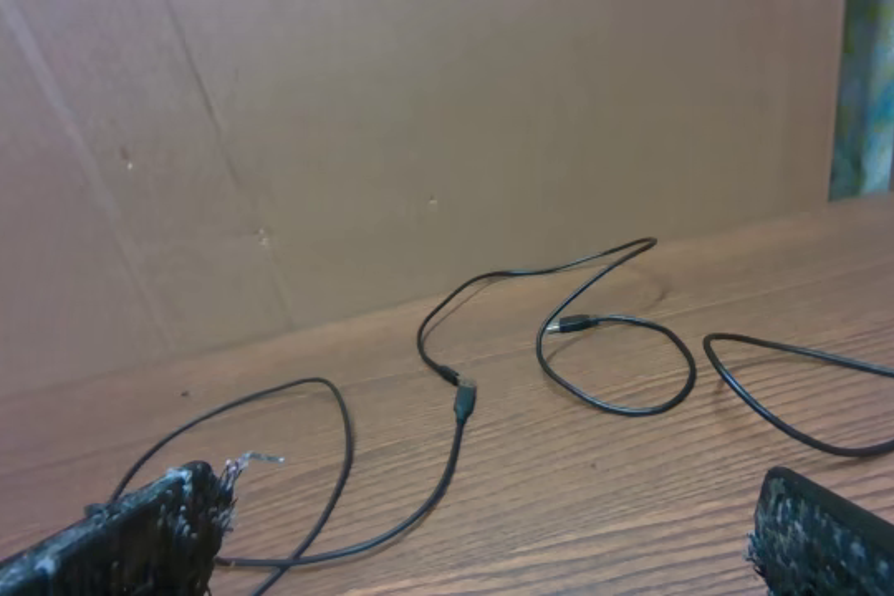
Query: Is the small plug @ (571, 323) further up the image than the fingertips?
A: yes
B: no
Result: A
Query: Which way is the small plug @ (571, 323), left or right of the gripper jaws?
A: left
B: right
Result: B
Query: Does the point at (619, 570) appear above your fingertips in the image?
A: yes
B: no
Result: B
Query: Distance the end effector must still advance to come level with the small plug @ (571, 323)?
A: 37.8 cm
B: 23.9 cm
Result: A
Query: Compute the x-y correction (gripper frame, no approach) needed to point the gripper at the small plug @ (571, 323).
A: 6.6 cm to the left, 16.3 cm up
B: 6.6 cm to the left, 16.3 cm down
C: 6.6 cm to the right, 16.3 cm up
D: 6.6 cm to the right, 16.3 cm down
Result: D
